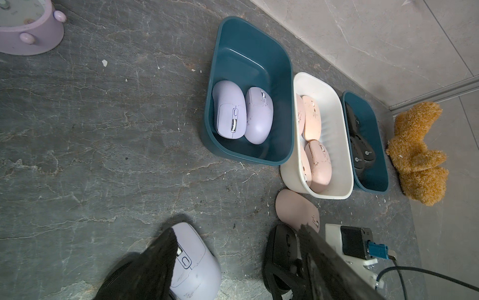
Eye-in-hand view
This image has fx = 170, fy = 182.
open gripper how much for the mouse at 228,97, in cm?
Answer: Approximately 5.6 centimetres.
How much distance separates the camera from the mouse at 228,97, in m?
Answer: Approximately 0.290 metres.
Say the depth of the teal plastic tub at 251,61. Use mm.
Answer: Approximately 380 millimetres.
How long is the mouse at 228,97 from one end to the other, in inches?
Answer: Approximately 4.0 inches.
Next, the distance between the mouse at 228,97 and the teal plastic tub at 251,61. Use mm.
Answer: Approximately 141 millimetres.
